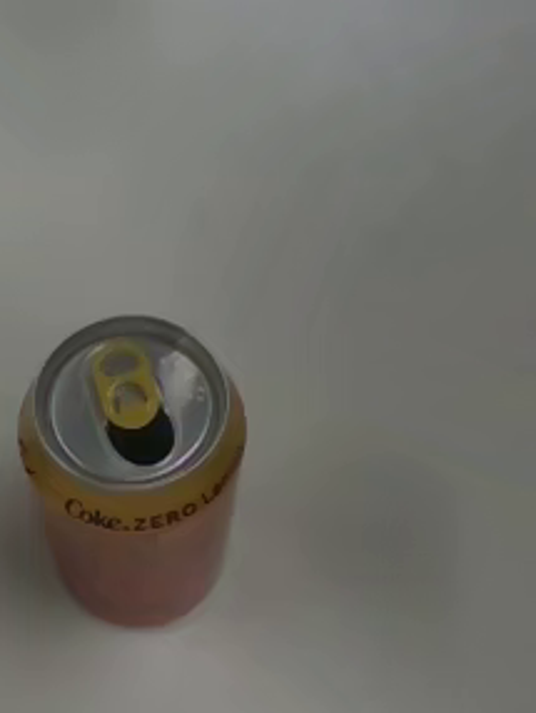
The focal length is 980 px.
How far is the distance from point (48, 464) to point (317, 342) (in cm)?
18.7

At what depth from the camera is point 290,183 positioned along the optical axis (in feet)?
1.55

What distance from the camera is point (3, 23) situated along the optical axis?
1.683ft

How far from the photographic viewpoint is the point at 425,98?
0.50 metres

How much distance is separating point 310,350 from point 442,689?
150mm

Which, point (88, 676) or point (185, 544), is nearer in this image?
point (185, 544)

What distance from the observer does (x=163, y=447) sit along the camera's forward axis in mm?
264

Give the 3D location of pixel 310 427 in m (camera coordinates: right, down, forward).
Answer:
(0.017, 0.030, 0.405)

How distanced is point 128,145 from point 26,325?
4.28 inches

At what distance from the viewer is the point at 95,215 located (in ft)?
1.49

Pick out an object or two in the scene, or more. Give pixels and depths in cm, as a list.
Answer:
- can (133, 499): 25.8 cm

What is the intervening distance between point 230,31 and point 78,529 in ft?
1.07

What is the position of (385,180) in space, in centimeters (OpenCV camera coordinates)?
(5.3, -7.9, 47.6)

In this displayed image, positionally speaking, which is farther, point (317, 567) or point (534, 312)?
point (534, 312)

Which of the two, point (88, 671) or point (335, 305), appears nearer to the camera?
point (88, 671)

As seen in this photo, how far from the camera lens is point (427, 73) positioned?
1.683ft

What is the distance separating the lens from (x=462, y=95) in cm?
50.7

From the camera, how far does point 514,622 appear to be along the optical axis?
1.208 ft
